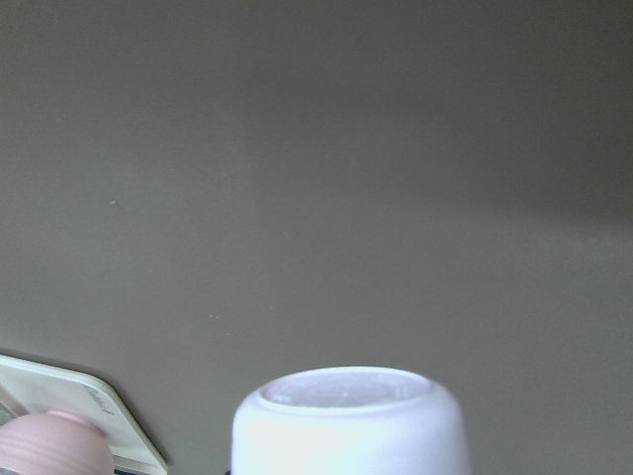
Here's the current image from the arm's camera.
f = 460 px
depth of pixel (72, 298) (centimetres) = 42
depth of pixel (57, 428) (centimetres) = 61
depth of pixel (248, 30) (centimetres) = 20
